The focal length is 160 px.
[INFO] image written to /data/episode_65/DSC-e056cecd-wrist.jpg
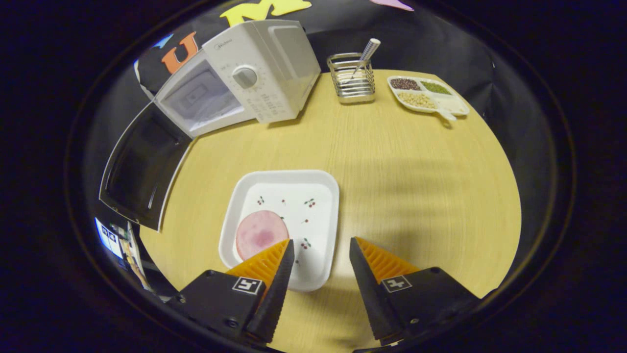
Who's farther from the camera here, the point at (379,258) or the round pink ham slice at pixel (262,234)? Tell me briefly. The round pink ham slice at pixel (262,234) is the more distant one.
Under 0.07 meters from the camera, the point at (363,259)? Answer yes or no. no
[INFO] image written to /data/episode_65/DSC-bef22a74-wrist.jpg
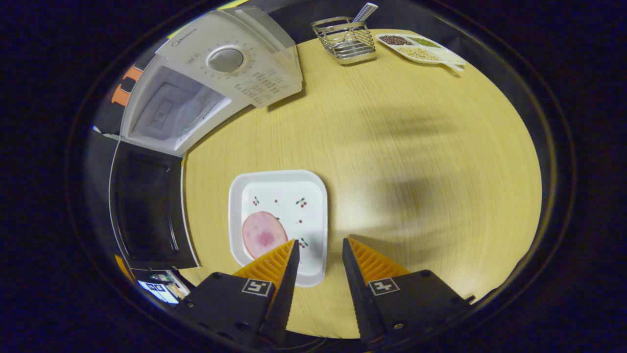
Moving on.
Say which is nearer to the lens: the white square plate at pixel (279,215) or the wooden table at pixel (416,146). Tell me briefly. The wooden table.
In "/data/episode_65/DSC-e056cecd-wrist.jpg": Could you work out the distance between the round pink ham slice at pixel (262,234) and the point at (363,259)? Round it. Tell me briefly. approx 0.13 meters
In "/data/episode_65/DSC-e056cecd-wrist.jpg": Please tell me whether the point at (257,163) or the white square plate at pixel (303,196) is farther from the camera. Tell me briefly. That would be the point at (257,163).
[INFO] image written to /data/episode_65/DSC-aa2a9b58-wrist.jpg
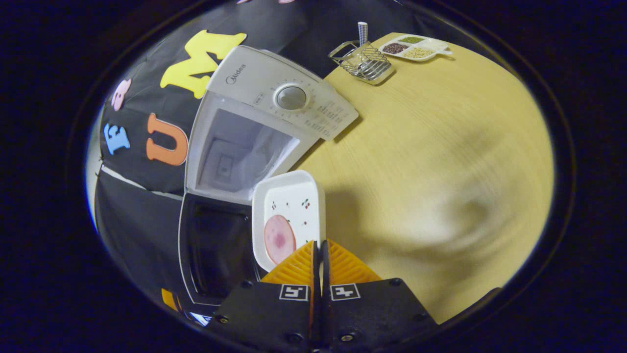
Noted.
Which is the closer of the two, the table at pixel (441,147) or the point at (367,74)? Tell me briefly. the table at pixel (441,147)
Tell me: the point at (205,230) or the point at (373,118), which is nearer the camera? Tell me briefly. The point at (373,118), by the look of it.
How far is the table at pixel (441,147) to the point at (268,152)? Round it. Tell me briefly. 0.37 meters
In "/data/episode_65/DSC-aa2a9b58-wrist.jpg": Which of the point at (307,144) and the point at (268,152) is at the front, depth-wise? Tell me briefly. I'd say the point at (307,144).
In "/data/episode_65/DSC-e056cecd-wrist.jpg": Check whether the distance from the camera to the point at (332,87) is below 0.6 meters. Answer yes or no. yes
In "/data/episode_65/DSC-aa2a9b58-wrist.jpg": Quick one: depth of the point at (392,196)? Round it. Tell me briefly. Estimated at 0.19 meters.
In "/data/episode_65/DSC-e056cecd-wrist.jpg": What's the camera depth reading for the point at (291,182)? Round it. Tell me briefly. 0.20 meters or so.
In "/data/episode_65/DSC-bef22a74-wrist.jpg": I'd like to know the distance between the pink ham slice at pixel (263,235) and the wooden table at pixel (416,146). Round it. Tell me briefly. Somewhere around 0.23 meters.
